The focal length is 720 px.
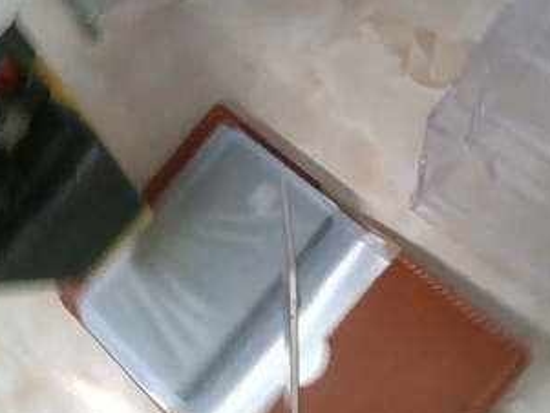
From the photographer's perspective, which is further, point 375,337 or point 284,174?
point 284,174

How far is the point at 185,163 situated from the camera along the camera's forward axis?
29.0cm

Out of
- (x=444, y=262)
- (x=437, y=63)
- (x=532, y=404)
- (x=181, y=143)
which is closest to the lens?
(x=532, y=404)

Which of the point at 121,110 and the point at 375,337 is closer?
the point at 375,337

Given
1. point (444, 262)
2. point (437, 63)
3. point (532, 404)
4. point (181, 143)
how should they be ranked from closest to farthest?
point (532, 404)
point (444, 262)
point (437, 63)
point (181, 143)

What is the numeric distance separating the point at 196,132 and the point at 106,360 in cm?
9.9

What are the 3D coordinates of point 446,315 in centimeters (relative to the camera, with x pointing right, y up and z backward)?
(5.7, -3.6, -23.6)

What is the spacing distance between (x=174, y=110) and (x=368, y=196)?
9.5cm

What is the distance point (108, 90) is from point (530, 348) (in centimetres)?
20.7

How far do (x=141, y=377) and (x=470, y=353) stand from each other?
11.9 centimetres

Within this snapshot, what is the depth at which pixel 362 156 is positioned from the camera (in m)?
0.276

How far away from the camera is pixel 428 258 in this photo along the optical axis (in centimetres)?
25.7

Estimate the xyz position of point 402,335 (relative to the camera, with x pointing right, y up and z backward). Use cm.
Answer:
(4.3, -4.3, -23.9)

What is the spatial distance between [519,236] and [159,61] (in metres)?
0.171

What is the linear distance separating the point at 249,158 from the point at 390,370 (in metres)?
0.095

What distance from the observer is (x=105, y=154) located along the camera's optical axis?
0.219m

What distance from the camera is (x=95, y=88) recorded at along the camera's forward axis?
1.074 ft

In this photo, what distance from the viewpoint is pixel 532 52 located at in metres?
0.266

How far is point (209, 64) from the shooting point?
0.311 metres

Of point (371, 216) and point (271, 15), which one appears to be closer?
point (371, 216)

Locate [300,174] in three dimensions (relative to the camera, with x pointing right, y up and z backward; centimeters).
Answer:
(1.0, 1.2, -27.5)

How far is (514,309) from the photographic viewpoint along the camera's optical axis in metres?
0.242

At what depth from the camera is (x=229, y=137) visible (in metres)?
0.283
